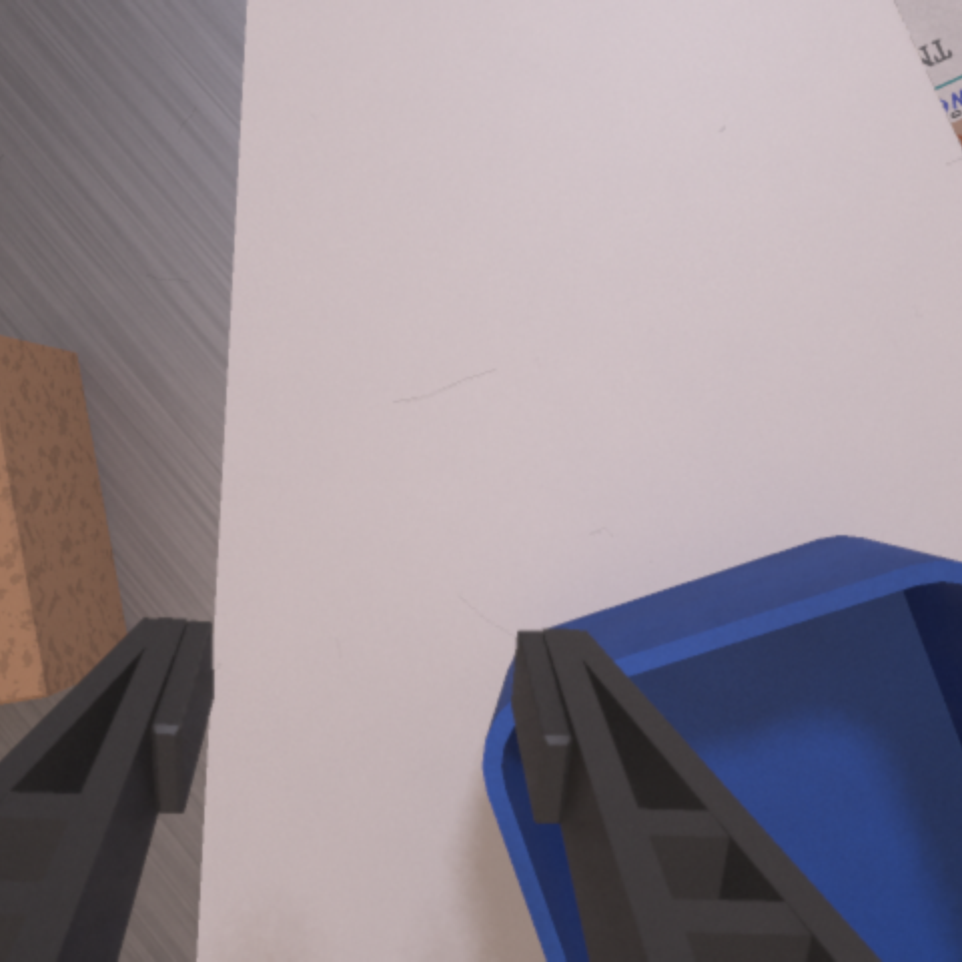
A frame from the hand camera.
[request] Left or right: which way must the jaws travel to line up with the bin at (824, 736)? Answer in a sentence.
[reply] Relative to the end effector, the bin at (824, 736) falls on the right.
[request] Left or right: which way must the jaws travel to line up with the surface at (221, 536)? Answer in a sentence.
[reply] Relative to the end effector, the surface at (221, 536) falls on the left.
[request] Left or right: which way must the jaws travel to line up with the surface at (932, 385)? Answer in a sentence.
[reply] Relative to the end effector, the surface at (932, 385) falls on the right.
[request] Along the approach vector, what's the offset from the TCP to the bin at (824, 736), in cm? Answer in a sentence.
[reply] In the pointing direction, the distance still to close between the jaws and the bin at (824, 736) is 9.7 centimetres.
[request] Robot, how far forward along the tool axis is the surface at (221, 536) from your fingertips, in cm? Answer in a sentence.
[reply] Along the tool axis, the surface at (221, 536) sits beyond the tool tip by 13.5 centimetres.
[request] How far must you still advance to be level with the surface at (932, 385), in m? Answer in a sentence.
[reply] The remaining forward travel before the fingers are even with the surface at (932, 385) is 0.122 metres.
